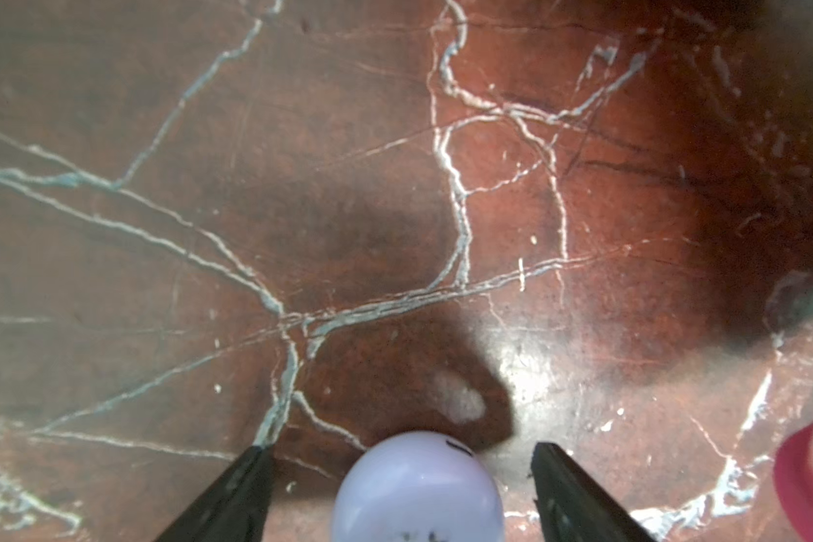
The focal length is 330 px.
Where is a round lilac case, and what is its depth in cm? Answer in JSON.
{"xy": [416, 508], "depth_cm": 8.1}
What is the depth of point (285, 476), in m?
0.099
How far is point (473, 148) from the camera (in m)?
0.091
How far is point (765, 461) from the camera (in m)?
0.121
